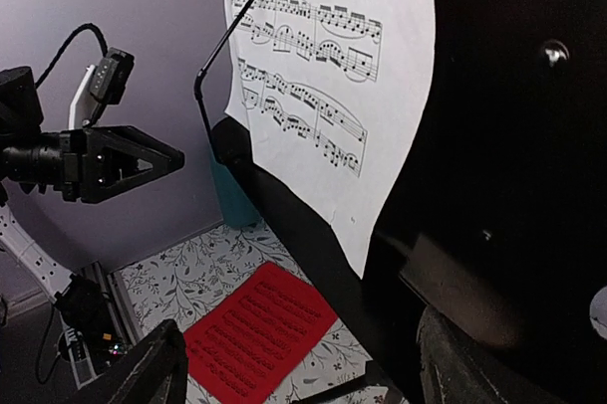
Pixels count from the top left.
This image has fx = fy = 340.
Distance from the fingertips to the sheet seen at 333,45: 12 centimeters.
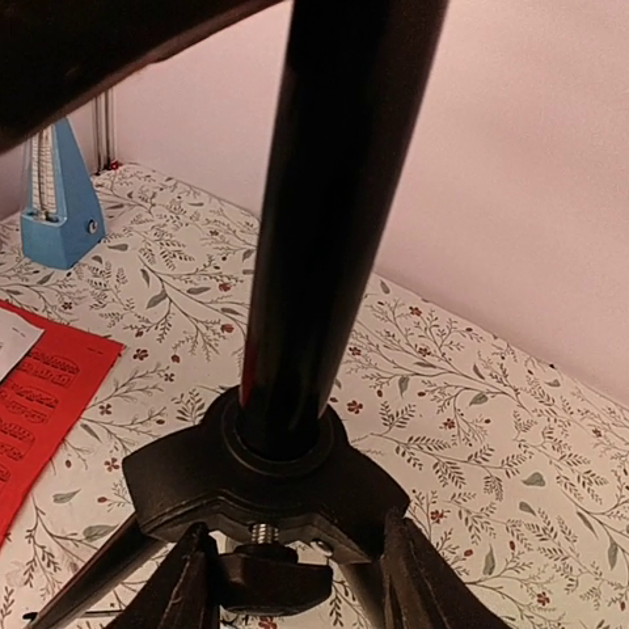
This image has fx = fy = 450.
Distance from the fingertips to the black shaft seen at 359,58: 9 centimeters.
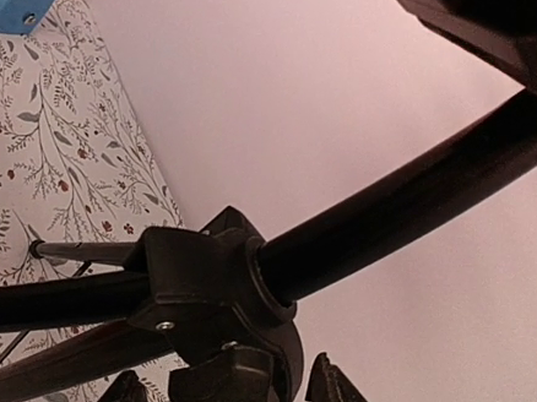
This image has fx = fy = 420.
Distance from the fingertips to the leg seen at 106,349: 5 centimeters.
